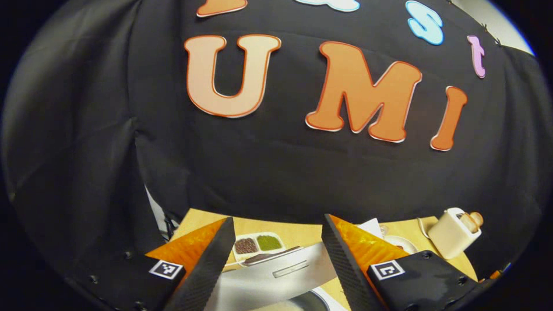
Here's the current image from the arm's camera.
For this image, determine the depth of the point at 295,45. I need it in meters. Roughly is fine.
That's 0.43 meters.
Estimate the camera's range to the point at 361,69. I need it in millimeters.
The camera is 441 millimeters from the point at 361,69.
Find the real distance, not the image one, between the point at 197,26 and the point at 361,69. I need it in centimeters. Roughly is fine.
Somewhere around 53 centimeters.
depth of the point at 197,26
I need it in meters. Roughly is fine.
Somewhere near 0.41 meters.
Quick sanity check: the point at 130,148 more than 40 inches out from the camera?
no
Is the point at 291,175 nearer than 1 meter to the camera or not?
yes
